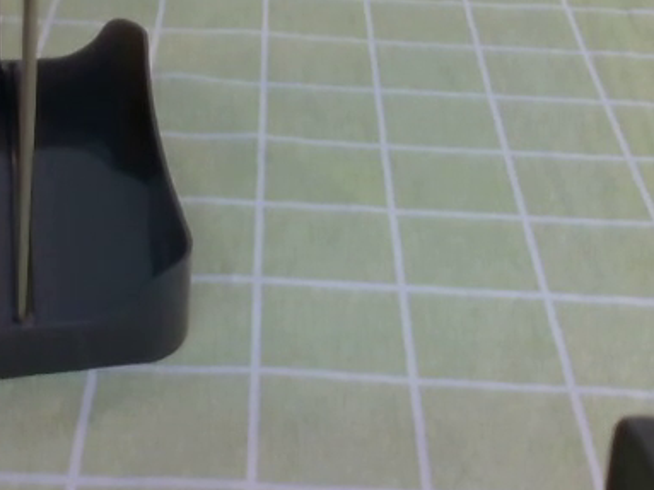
[INFO] the spot at (649, 173) / the rack at pixel (72, 277) distance (meters): 0.252
[INFO] proximity winner the rack at pixel (72, 277) vs the spot at (195, 21): rack at pixel (72, 277)
[INFO] nearer the camera, the spot at (14, 77) or the spot at (35, 350): spot at (35, 350)
[INFO] viewer distance to the spot at (649, 173) (meters): 0.458
[INFO] the spot at (530, 79) camera range (meters): 0.502
[INFO] depth at the spot at (154, 473) (meters): 0.315
